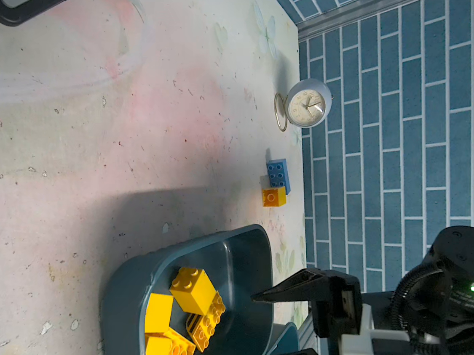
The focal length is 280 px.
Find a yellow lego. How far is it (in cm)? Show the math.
Pixel: (194, 291)
Edge pixels: (174, 279), (212, 301)
Apparent size = sqrt((212 - 174)**2 + (301 - 279)**2) = 44 px
True size ~ 5.0 cm
Distance = focal length * true size / apparent size = 280 * 5.0 / 44 = 31.8 cm
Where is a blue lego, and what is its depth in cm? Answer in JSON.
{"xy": [278, 167], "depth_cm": 54.8}
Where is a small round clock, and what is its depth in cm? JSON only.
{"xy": [306, 105], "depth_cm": 58.5}
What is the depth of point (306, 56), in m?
0.79
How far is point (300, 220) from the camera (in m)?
0.75
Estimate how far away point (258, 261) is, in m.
0.39
